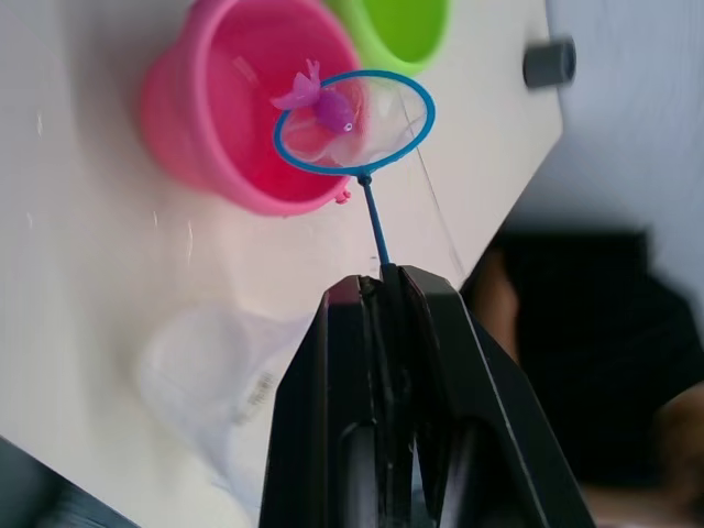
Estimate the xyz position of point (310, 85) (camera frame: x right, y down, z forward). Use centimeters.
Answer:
(-1.9, -8.2, 20.0)

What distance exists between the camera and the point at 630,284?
828 millimetres

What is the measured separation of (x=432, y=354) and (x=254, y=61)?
0.241m

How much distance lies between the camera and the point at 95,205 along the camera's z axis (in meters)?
0.236

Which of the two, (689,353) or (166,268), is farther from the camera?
(689,353)

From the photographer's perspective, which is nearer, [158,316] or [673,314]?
[158,316]

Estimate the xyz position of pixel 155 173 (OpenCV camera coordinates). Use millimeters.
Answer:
(-117, -52, 255)

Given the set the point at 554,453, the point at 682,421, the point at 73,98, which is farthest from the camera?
the point at 682,421

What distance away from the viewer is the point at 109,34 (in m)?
0.229

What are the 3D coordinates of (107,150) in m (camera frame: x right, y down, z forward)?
(-0.136, -0.061, 0.236)

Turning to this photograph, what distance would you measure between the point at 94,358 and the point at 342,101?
199mm

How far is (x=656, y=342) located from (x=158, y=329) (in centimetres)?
89.2

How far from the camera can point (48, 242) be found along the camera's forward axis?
223mm

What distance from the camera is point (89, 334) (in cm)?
24.2

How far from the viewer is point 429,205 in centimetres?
47.1

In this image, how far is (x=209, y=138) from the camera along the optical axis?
204 millimetres

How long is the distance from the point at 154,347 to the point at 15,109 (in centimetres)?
14.7

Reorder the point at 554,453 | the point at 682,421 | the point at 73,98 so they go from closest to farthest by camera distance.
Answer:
1. the point at 554,453
2. the point at 73,98
3. the point at 682,421

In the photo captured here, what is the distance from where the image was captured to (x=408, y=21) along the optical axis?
28.4cm

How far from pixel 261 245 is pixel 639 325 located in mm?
804

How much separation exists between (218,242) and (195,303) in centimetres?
4.3

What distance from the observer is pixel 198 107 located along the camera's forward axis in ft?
0.650
